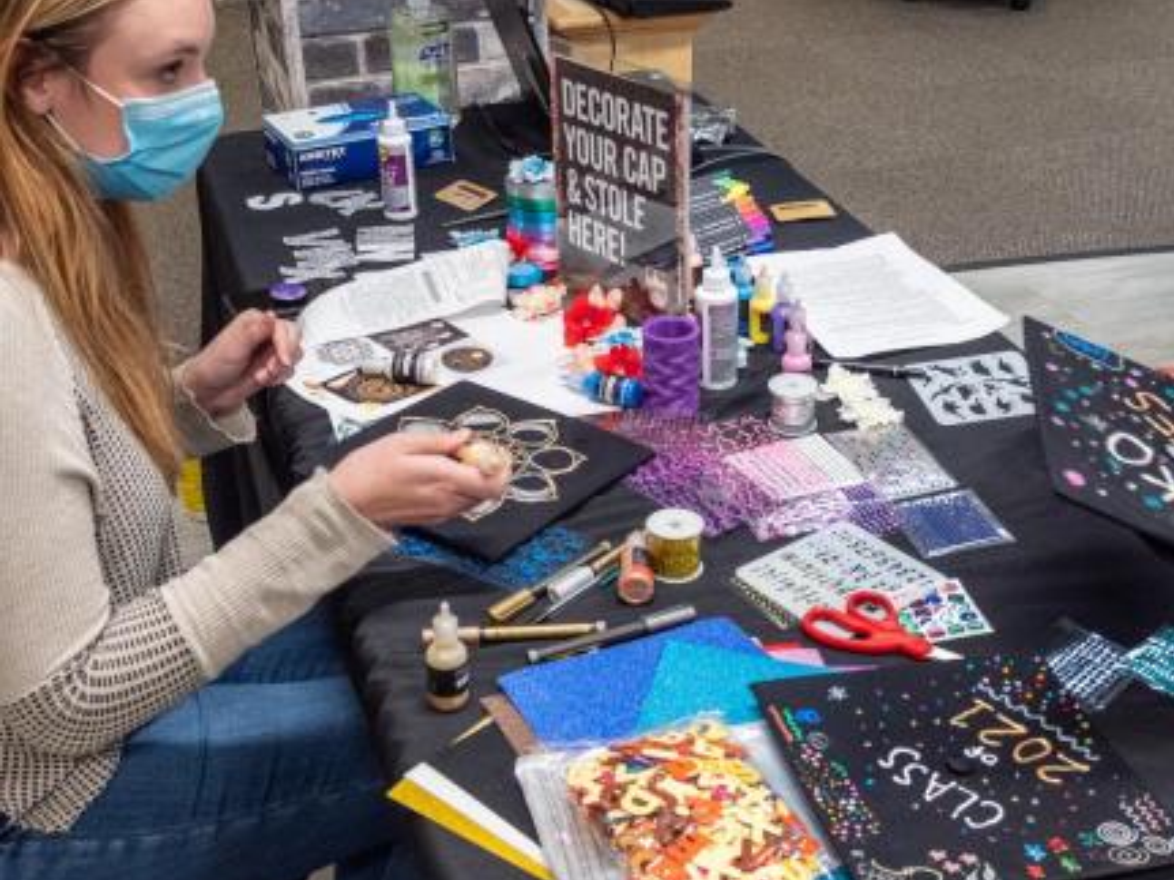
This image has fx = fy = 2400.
From the viewpoint of this photo, the decorated graduation cap located at (1172,464) is seven feet away.
